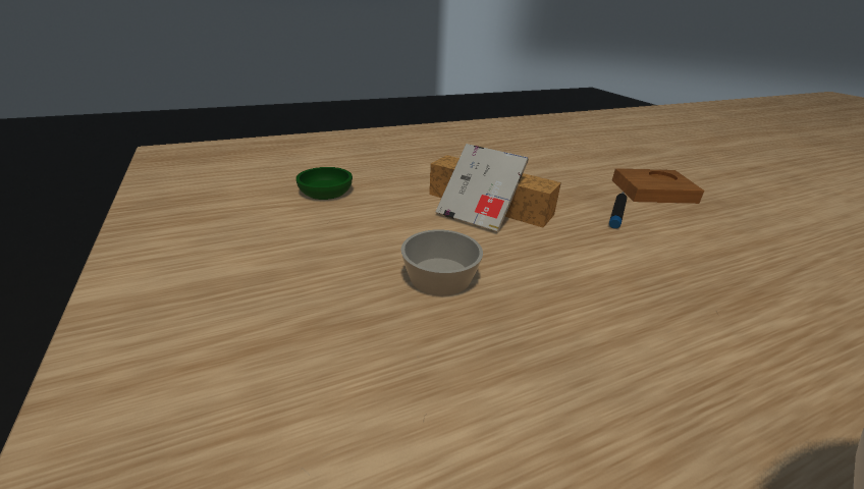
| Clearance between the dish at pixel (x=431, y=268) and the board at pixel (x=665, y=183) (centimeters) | 23.5 |
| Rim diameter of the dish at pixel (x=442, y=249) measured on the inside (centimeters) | 5.5 |
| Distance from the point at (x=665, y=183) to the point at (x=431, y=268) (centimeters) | 30.8 |
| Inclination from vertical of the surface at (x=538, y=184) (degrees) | 89 |
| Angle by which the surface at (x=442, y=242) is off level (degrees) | 75 |
